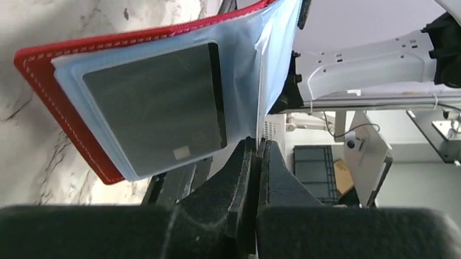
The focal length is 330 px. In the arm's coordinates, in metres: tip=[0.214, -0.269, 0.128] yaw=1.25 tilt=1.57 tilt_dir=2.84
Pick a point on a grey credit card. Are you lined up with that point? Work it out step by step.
Grey credit card: at (161, 105)
Where the gripper would land if it went straight down: (9, 159)
Gap right in the image: about -0.010 m (measured parallel to the ground, though from here the point appears right of the landing spot)
Gap up in the image: about 0.019 m
Image right, in the arm's axes = (cos(yaw), sin(yaw)) = (cos(1.25), sin(1.25)) = (0.315, 0.949)
Image up, in the arm's axes = (-sin(yaw), cos(yaw)) = (-0.949, 0.315)
Move = gap right * image right + gap up * image up = -0.010 * (0.315, 0.949) + 0.019 * (-0.949, 0.315) = (-0.021, -0.004) m
Target = tip + move = (0.214, -0.269) + (-0.021, -0.004) = (0.193, -0.273) m
Length of the move = sqrt((-0.021)^2 + (-0.004)^2) = 0.021 m
Lined up (within 0.02 m)? 0.021 >= 0.02, so no
